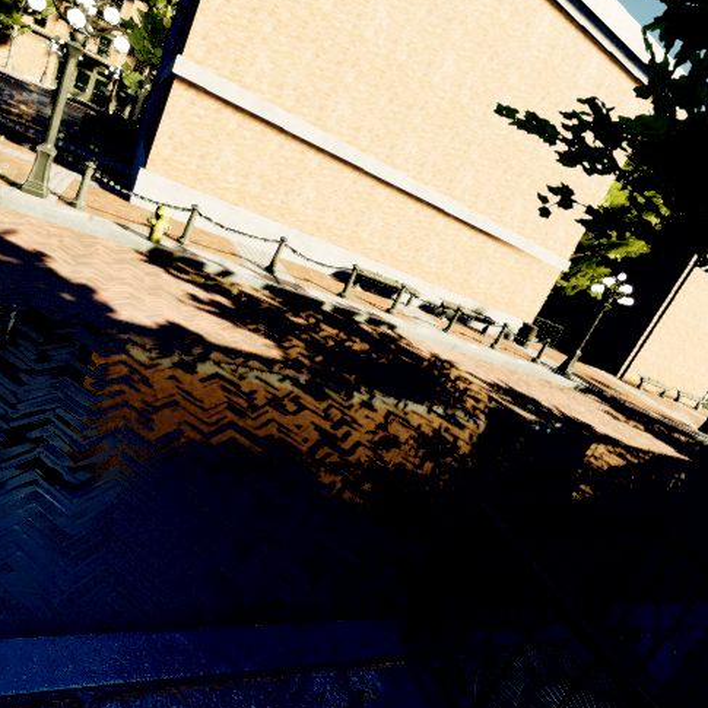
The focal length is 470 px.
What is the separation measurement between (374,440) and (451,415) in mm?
2418

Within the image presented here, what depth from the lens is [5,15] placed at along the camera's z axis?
109 ft

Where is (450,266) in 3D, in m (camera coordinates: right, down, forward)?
(3.16, -2.96, 15.41)

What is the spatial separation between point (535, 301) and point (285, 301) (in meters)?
11.7

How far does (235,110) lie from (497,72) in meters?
7.58

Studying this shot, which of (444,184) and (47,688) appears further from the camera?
(444,184)

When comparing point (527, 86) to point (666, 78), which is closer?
point (666, 78)

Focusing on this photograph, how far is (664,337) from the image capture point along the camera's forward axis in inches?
870

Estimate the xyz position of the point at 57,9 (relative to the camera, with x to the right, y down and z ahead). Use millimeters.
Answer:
(-4764, -5538, 6890)

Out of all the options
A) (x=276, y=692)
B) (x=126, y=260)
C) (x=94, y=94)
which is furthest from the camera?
(x=94, y=94)

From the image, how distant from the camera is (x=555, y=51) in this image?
1329cm

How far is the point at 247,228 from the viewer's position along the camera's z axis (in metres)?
12.1

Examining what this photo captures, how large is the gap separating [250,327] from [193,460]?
358 centimetres

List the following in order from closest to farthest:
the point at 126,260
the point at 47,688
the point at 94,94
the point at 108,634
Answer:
the point at 47,688, the point at 108,634, the point at 126,260, the point at 94,94

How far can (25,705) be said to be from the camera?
1.90 meters

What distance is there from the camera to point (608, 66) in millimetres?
14207

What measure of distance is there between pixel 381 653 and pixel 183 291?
19.5 feet

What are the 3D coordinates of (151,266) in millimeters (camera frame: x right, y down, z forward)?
(-3444, -1504, 7679)

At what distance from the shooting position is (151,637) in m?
2.33

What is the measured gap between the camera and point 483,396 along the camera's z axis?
956cm

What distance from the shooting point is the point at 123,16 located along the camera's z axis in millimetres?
38930

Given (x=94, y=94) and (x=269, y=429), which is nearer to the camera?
(x=269, y=429)

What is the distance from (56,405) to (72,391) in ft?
0.80
